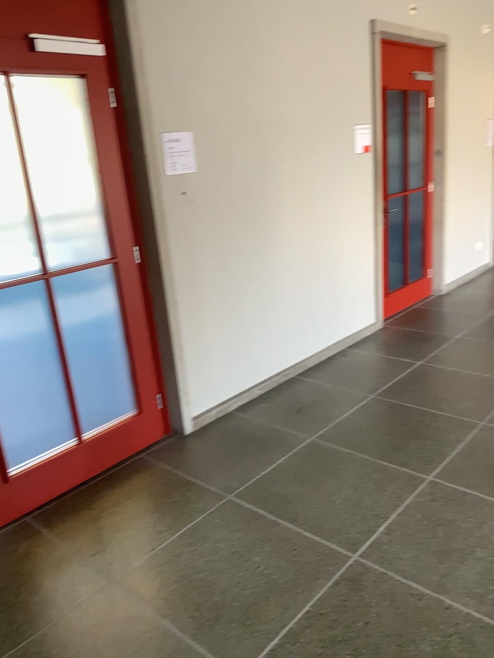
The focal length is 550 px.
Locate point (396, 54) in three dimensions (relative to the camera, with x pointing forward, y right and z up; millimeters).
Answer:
(4781, 1310, 2335)

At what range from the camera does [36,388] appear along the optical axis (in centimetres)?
266

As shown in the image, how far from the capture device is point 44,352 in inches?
105

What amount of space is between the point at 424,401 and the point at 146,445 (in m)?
1.72

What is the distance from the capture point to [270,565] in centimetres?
215

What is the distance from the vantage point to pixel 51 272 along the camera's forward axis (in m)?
2.55

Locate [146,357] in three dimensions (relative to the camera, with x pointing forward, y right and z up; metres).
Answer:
(3.08, -0.56, -0.20)

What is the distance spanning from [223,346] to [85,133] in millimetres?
1490

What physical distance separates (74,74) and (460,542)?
263cm

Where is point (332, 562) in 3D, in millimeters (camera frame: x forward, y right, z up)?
(2141, 336, -942)

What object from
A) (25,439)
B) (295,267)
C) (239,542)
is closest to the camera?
(239,542)

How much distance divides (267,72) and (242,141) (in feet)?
1.67

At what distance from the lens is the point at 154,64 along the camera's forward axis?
9.25 feet

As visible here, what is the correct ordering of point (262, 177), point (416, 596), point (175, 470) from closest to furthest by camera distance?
point (416, 596) → point (175, 470) → point (262, 177)

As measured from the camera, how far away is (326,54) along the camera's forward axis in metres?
3.86

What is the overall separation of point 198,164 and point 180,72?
0.49 m

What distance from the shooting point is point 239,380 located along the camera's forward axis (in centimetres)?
360

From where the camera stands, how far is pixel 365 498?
2.52m

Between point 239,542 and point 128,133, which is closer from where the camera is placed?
point 239,542

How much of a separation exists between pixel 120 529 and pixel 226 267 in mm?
1637

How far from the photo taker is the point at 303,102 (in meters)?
3.72

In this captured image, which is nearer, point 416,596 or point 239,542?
point 416,596

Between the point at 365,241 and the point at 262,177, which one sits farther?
the point at 365,241
